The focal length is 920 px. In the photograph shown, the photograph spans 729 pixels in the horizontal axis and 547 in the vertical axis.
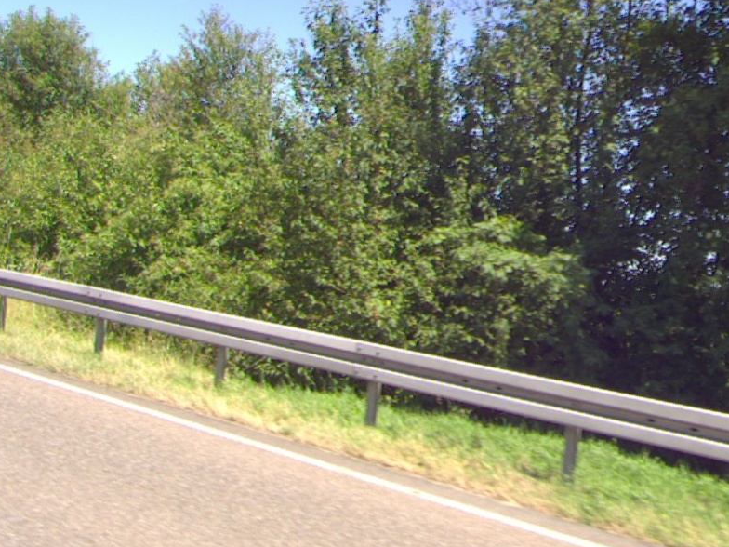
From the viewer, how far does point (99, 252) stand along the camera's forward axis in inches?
583

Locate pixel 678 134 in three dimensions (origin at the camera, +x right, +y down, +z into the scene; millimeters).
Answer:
(3461, -1491, 9755)

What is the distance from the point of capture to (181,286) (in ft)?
43.2

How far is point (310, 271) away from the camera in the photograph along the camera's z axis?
12.3m

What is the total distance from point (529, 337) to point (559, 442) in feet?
5.24

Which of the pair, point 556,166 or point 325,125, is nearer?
point 556,166

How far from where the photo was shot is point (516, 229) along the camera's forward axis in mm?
10296

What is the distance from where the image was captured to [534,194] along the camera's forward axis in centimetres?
1133

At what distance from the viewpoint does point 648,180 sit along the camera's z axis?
1009 centimetres

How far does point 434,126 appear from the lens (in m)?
12.8

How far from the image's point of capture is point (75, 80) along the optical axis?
2219 cm

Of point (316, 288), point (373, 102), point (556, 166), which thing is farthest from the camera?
point (316, 288)

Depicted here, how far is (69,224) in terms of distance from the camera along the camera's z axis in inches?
684

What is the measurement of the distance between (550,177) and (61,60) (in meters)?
15.1

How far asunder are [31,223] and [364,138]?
847 centimetres

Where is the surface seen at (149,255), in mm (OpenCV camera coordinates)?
(-3104, -264, 14556)

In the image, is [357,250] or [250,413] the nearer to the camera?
[250,413]

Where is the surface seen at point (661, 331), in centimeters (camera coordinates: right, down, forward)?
(315, 60, 940)

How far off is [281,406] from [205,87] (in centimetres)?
1111

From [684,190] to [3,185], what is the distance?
46.3ft

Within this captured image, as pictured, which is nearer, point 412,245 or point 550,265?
point 550,265

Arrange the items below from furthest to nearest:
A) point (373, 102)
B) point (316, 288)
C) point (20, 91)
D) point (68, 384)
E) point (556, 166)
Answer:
point (20, 91)
point (316, 288)
point (373, 102)
point (556, 166)
point (68, 384)

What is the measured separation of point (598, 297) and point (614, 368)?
0.92 metres
